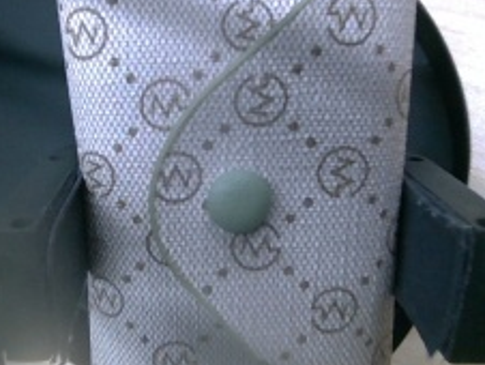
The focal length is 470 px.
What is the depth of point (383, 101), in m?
0.072
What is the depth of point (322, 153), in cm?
7.3
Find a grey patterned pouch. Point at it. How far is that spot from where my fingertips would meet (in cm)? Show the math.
Where the fingertips would meet: at (224, 174), depth: about 11.2 cm
Grey patterned pouch: at (239, 181), depth: about 7.4 cm
Ahead = object depth - fingertip depth = 7.4 - 11.2 = -3.8 cm
Right of the fingertips: about -0.1 cm
Down from the fingertips: about -0.1 cm
Distance = sqrt(ahead^2 + right^2 + down^2) = sqrt((-3.8)^2 + (-0.1)^2 + (-0.1)^2) = 3.8 cm
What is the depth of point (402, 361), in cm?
13.7
